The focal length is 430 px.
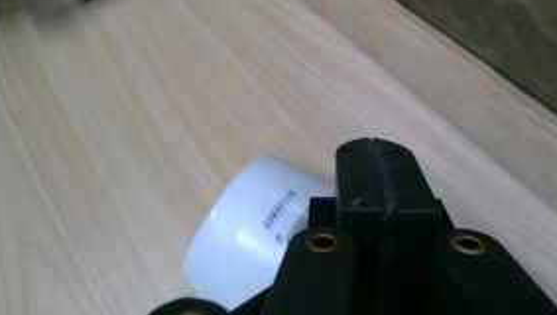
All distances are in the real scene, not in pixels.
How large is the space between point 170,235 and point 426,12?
14.8 cm

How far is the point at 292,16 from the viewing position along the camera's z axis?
21.8cm

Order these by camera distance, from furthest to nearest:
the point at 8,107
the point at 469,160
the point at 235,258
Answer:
1. the point at 8,107
2. the point at 469,160
3. the point at 235,258

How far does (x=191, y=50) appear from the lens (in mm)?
223

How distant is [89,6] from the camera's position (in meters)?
0.26

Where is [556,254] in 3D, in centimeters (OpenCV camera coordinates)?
(9.3, 3.3, 13.4)

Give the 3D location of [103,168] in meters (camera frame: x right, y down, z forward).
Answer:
(-0.077, 0.005, 0.199)

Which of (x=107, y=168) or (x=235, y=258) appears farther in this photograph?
(x=107, y=168)

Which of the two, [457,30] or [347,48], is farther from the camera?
[347,48]

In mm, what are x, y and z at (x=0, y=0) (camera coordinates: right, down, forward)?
(-175, -100, 288)

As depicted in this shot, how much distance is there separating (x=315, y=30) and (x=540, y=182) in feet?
0.40

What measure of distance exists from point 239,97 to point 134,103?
5.3 centimetres

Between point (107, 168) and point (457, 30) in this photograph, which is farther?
point (107, 168)

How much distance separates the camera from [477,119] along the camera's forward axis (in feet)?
0.54

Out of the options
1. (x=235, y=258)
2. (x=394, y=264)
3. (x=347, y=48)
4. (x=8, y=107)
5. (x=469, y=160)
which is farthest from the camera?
(x=8, y=107)

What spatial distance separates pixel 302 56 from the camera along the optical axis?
0.20 meters

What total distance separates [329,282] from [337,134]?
0.12 metres

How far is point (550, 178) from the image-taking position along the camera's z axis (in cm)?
14.6

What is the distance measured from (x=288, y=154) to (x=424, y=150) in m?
0.06

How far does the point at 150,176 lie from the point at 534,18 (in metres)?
0.16

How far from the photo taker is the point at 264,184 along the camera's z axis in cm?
13.8

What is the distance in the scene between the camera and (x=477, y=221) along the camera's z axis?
146 millimetres

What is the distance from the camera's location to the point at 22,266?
185 mm
